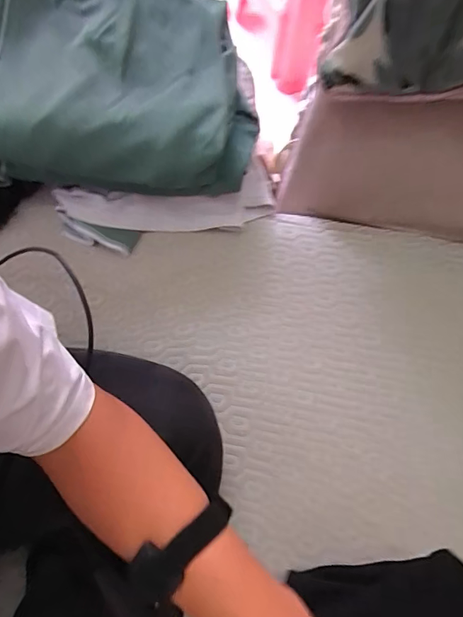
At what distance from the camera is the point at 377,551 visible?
456mm

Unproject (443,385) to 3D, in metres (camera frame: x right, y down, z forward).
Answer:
(0.260, 0.095, 0.519)

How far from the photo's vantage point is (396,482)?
479 millimetres

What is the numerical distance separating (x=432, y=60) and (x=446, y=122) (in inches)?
3.34

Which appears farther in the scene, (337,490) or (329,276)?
(329,276)

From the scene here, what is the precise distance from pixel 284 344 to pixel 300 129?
14.51 inches

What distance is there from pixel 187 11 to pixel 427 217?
1.385 ft

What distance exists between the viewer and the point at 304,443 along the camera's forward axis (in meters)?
0.49

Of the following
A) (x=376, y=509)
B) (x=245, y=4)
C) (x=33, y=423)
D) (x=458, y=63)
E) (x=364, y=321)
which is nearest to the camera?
(x=33, y=423)

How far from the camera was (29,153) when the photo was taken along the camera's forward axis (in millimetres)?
499

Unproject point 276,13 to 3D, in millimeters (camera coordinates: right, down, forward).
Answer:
(135, -896, 1266)

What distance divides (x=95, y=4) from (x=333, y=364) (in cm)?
53.6

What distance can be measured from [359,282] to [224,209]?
0.21 m

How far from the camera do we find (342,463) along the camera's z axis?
1.591 feet

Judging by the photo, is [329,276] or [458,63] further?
[329,276]

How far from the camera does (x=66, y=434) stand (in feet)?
0.99

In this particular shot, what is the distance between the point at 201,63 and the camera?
52.1 centimetres

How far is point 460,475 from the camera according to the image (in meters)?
0.48

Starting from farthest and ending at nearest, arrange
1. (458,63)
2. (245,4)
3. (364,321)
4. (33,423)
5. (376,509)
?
(245,4), (364,321), (376,509), (458,63), (33,423)

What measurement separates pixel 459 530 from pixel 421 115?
1.527ft

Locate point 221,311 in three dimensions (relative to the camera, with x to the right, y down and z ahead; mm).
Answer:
(-14, 4, 535)

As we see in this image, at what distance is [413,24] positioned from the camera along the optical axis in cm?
39.0
